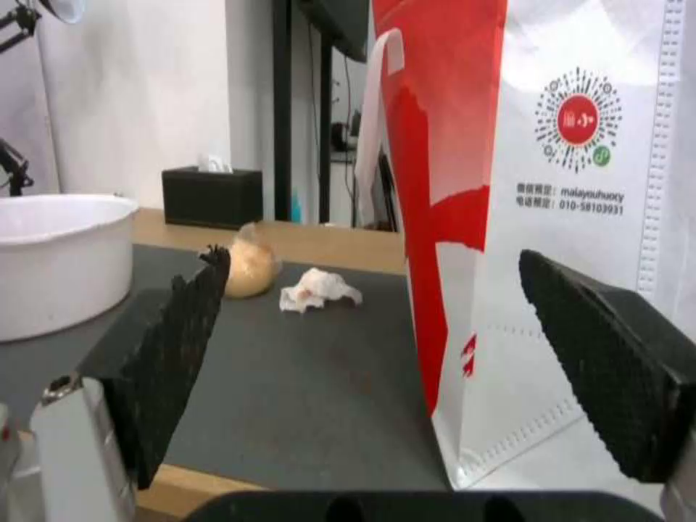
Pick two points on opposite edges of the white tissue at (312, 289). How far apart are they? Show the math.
Actual size ≈ 9.6 cm
Endpoints: (280, 294), (346, 284)
Size in pixels = √((346 − 280)² + (294 − 284)²) = 67 px
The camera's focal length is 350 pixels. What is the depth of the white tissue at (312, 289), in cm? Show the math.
Depth = focal length × actual size ÷ size in pixels = 350 × 9.6 ÷ 67 = 50.1 cm
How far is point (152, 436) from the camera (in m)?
0.079
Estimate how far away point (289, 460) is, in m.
0.278
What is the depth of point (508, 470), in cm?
24.1
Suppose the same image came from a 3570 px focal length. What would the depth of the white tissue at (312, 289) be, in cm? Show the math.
Depth = focal length × actual size ÷ size in pixels = 3570 × 9.6 ÷ 67 = 511.5 cm
